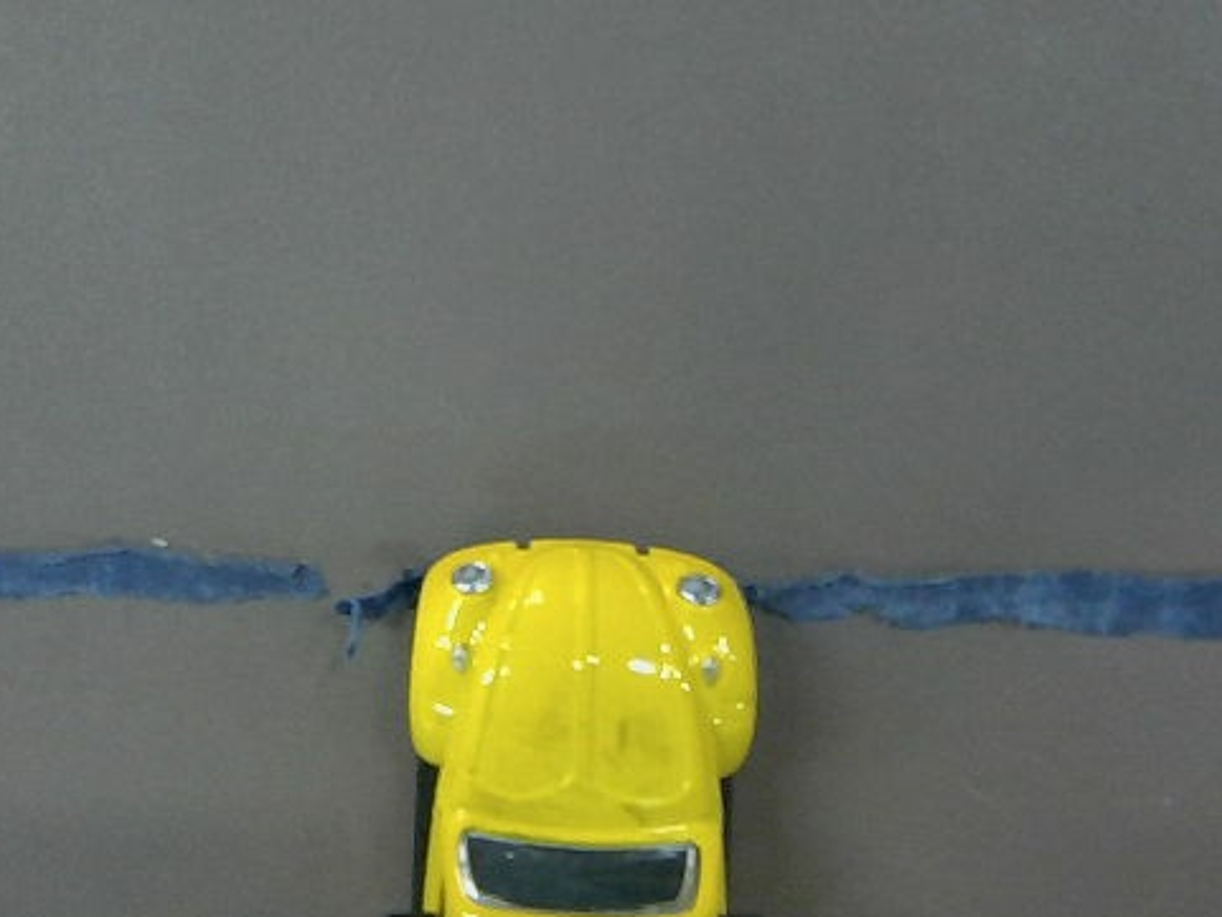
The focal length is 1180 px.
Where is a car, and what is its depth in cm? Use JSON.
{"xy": [580, 669], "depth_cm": 14.5}
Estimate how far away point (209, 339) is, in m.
0.19
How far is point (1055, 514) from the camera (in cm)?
17.8
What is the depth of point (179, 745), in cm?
18.5
